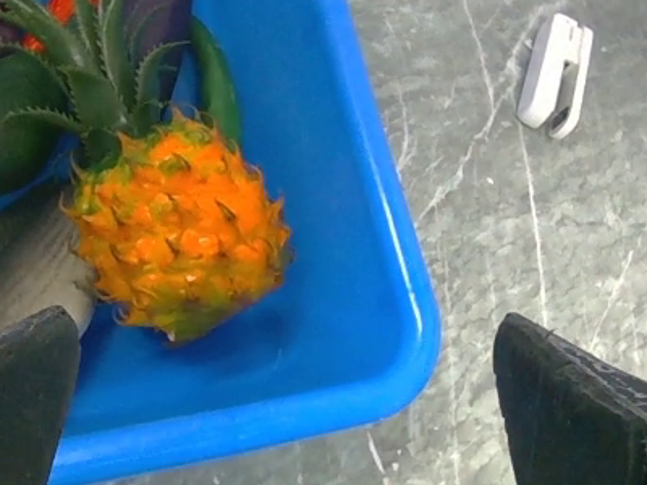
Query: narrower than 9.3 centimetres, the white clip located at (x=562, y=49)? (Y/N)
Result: Y
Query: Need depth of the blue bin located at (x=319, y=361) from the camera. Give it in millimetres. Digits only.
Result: 371
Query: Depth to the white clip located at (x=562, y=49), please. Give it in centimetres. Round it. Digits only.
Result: 54
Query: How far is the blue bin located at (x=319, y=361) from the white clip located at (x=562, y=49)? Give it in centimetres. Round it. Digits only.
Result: 33
